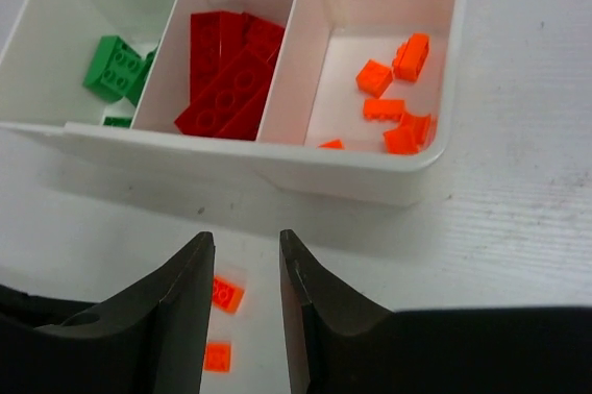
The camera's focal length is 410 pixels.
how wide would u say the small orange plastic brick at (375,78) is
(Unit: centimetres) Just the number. 1.9
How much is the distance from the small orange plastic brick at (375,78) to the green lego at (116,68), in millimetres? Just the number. 201
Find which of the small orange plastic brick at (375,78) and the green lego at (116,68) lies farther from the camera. green lego
